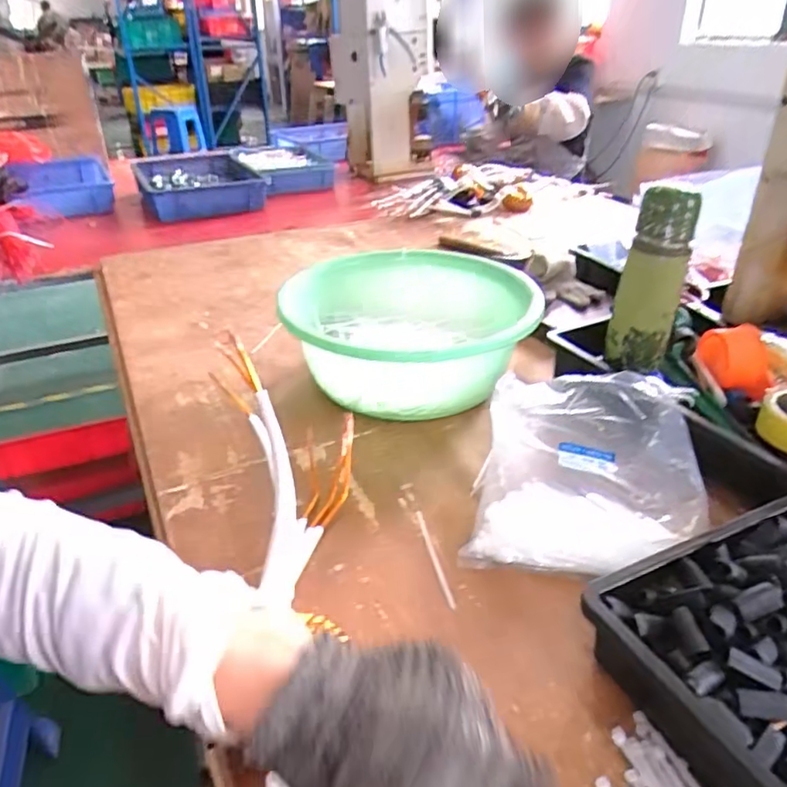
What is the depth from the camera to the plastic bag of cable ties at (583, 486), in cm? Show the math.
Edge pixels: (474, 488), (705, 488)
Actual size parallel to the image plane ≈ 22.1 cm
Size in the image = 705 − 474 = 231 px
Focal length ≈ 620 px
Depth = focal length × actual size ÷ size in the image = 620 × 22.1 ÷ 231 = 59.3 cm
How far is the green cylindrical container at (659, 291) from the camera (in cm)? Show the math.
Edge pixels: (675, 188), (630, 370)
Actual size parallel to the image plane ≈ 21.0 cm
Size in the image = √((675 − 630)² + (370 − 188)²) = 187 px
Depth = focal length × actual size ÷ size in the image = 620 × 21.0 ÷ 187 = 69.6 cm
